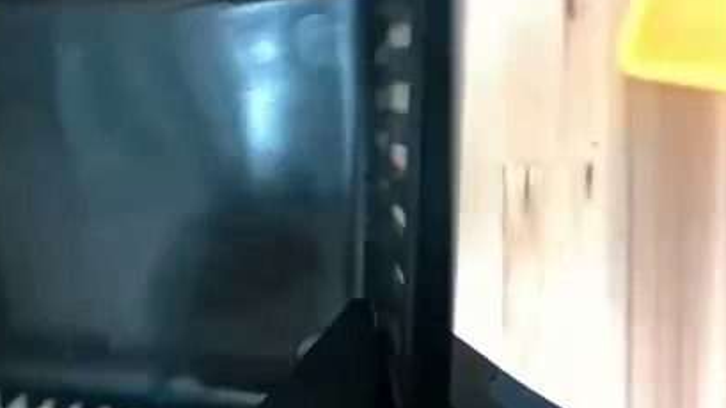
The distance between the lens and pixel (x=513, y=153) is twenty-seven centimetres.
Pixel (x=13, y=32) is at a depth of eighteen centimetres.
The distance between the lens and pixel (x=235, y=187) is eighteen centimetres.
In terms of distance to the camera, between pixel (x=643, y=0) and pixel (x=194, y=102) the larger belongs to pixel (x=643, y=0).
In this photo, of pixel (x=189, y=392) and pixel (x=542, y=188), the more distant one is pixel (x=542, y=188).
The estimated distance from pixel (x=189, y=392) to pixel (x=513, y=153) is eighteen centimetres.
Pixel (x=194, y=102) and pixel (x=13, y=32) are seven centimetres apart.
